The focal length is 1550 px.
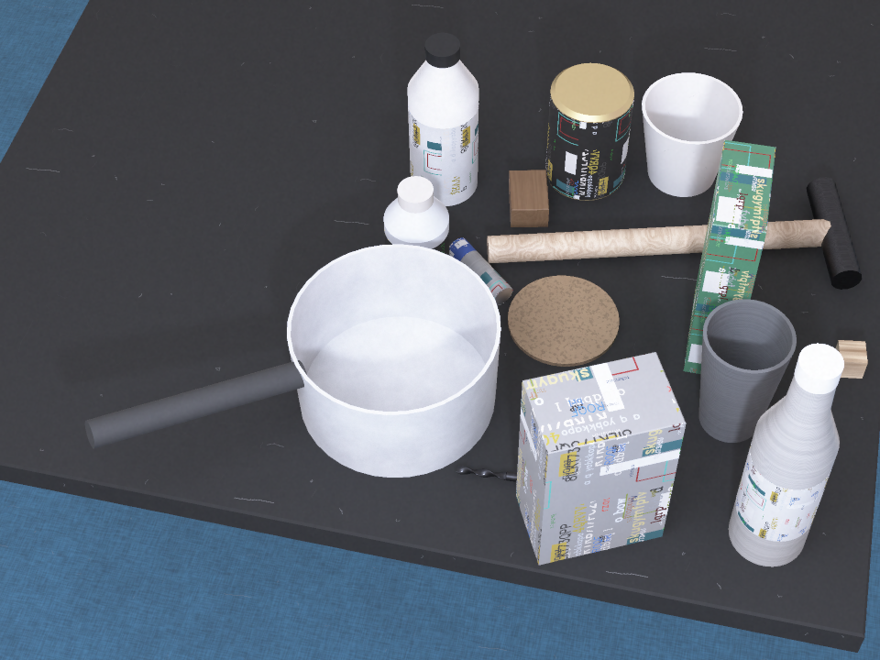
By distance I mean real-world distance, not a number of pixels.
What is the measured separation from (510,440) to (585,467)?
7.03 inches

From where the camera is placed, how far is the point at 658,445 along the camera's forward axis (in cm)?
110.4

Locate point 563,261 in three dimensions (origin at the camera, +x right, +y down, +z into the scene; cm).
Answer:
(11.1, -6.1, 138.9)

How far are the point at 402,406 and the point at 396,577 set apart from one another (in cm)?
90.5

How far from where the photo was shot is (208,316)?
53.38 inches

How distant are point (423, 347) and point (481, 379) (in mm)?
137

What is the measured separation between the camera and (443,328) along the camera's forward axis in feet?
4.398

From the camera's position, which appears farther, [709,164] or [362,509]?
[709,164]

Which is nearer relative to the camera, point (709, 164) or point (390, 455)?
point (390, 455)

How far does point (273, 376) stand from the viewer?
1.196 m

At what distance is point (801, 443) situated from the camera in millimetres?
1078

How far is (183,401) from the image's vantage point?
1.166 metres

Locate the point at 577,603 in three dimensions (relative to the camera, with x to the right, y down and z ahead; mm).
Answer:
(189, 376, 2124)

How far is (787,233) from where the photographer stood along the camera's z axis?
137.6 centimetres

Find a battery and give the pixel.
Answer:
(482, 269)

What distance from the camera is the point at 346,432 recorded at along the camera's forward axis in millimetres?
1215

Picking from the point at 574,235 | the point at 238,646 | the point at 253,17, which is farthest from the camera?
the point at 238,646

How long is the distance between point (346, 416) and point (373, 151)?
0.366 m

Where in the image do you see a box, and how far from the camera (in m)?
(597, 456), 1.096 m
